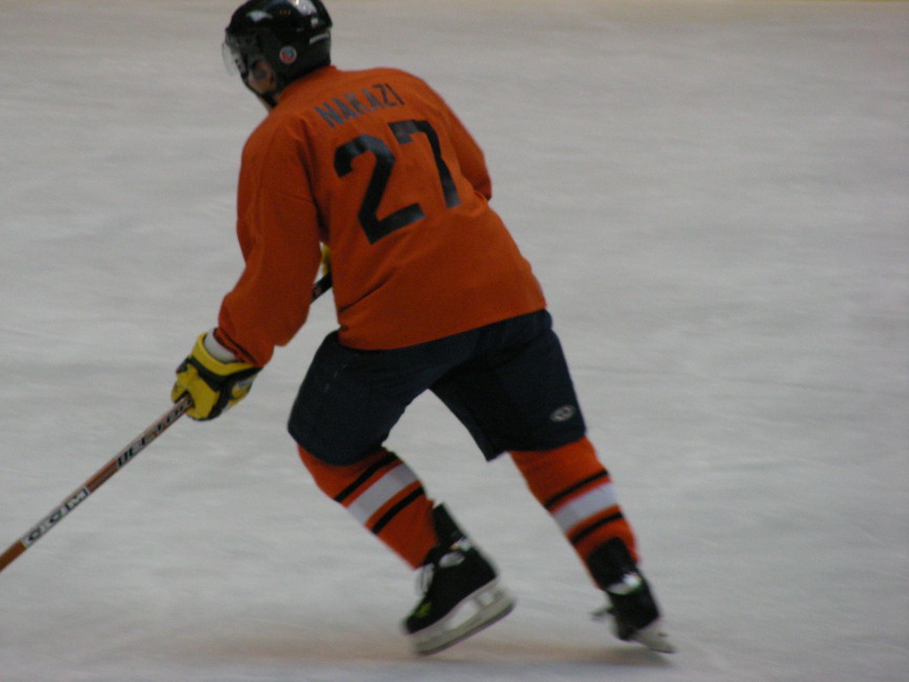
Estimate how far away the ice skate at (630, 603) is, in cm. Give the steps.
Endpoints: (615, 537), (665, 654)
Actual span ≈ 29.9 cm
Span in the image = sqrt((665 - 615)^2 + (654 - 537)^2) = 127 px
Focal length ≈ 9540 px
Depth = focal length * actual span / span in the image = 9540 * 29.9 / 127 = 2246.0 cm
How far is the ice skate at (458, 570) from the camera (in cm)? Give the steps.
Endpoints: (435, 505), (503, 618)
Actual span ≈ 31.0 cm
Span in the image = sqrt((503 - 435)^2 + (618 - 505)^2) = 132 px
Depth = focal length * actual span / span in the image = 9540 * 31.0 / 132 = 2240.5 cm
